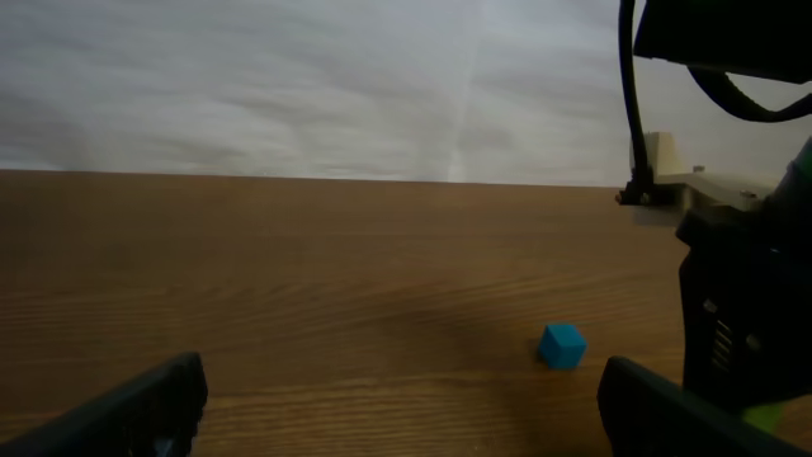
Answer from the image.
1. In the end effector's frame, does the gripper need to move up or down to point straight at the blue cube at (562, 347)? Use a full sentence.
To aim directly at the blue cube at (562, 347), the end effector must shift, in its own frame, down.
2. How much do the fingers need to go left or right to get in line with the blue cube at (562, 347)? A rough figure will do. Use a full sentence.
The lateral offset of the blue cube at (562, 347) from the gripper fingertips is 124mm to the right.
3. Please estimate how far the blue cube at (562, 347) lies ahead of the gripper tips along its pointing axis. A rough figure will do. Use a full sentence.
The approach-axis offset between the TCP and the blue cube at (562, 347) is 196mm.
